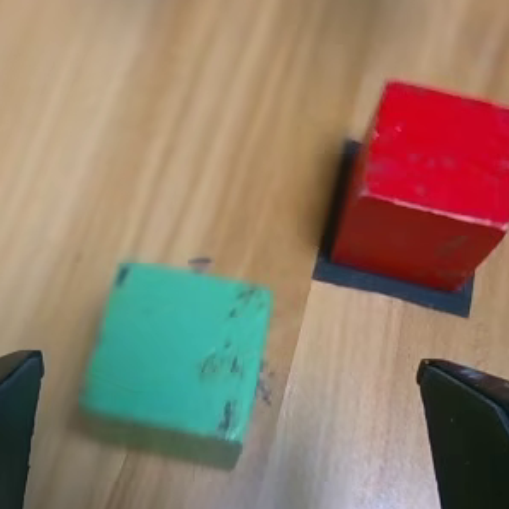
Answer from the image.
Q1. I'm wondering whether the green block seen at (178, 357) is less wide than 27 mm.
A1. Nope.

